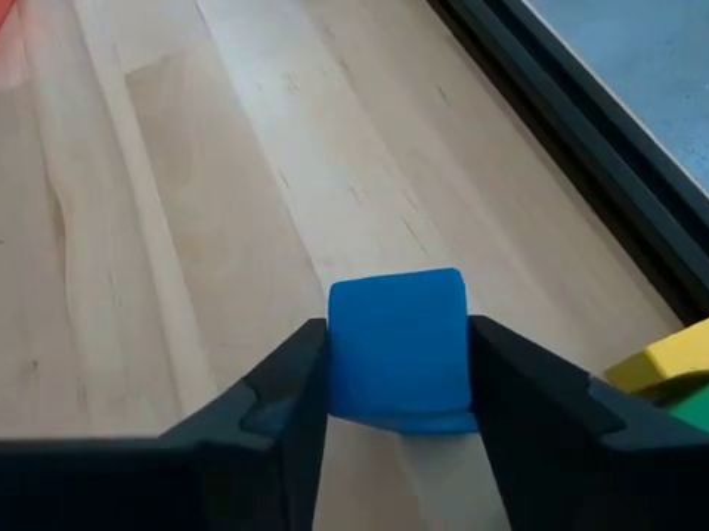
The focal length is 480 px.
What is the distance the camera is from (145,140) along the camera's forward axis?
8.33 inches

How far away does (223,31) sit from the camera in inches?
9.19

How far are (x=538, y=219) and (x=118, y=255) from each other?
162 millimetres

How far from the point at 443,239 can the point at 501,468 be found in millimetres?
99

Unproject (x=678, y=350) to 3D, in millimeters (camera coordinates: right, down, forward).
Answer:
(82, 22, 122)

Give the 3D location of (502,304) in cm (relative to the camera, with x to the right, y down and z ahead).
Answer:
(5.0, 1.3, 16.1)

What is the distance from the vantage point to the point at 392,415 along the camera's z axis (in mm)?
95

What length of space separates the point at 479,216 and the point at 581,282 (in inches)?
1.62

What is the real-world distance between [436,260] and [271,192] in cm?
7.2

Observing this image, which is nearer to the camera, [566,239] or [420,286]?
[420,286]

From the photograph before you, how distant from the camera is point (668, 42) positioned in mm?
193

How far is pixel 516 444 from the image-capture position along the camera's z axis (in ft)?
0.259

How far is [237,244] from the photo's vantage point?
0.604 feet

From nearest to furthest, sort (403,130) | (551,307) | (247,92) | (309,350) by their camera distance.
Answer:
1. (309,350)
2. (551,307)
3. (403,130)
4. (247,92)

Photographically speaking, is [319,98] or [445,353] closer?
[445,353]

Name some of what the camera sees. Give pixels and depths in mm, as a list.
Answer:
- blue block (395, 350): 98 mm
- green block (702, 406): 116 mm
- yellow block (702, 354): 121 mm

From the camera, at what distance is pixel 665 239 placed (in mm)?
149

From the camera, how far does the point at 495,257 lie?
168mm
